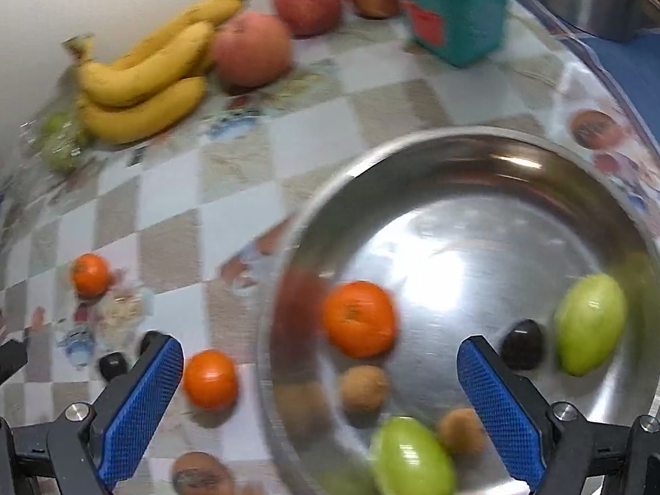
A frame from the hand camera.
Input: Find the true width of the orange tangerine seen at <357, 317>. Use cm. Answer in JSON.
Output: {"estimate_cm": 3.9}
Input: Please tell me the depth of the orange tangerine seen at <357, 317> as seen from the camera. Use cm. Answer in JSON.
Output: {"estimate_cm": 16.5}
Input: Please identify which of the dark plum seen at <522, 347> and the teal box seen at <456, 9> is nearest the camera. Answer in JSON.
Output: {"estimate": "dark plum"}
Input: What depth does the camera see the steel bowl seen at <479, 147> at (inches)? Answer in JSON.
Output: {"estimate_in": 7.4}
